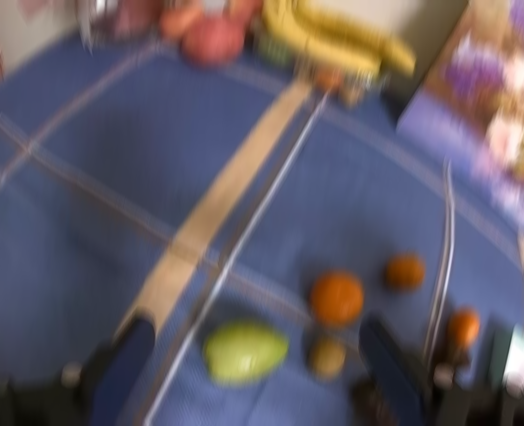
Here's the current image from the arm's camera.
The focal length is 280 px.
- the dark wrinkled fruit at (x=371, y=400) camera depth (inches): 5.8
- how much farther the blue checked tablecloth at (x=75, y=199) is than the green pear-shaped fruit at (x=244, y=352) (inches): 2.1
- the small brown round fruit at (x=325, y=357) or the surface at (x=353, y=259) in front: small brown round fruit at (x=325, y=357)
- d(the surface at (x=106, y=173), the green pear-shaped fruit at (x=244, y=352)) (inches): 7.1
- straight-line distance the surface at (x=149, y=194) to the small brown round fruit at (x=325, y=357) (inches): 7.0
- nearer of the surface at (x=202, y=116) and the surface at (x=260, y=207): surface at (x=260, y=207)
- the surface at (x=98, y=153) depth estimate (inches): 8.6
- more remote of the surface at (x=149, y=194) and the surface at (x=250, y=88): surface at (x=250, y=88)
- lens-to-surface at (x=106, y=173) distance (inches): 8.3
